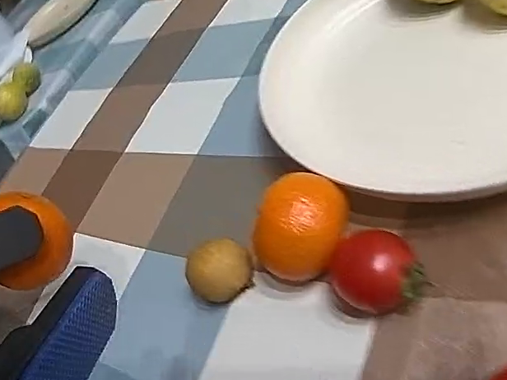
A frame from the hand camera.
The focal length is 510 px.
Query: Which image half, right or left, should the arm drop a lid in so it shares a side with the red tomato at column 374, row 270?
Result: right
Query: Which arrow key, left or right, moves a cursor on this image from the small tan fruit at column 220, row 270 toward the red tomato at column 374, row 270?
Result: right
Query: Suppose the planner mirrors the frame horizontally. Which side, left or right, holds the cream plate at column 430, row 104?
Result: left
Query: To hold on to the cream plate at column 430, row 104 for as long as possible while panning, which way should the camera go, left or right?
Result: right
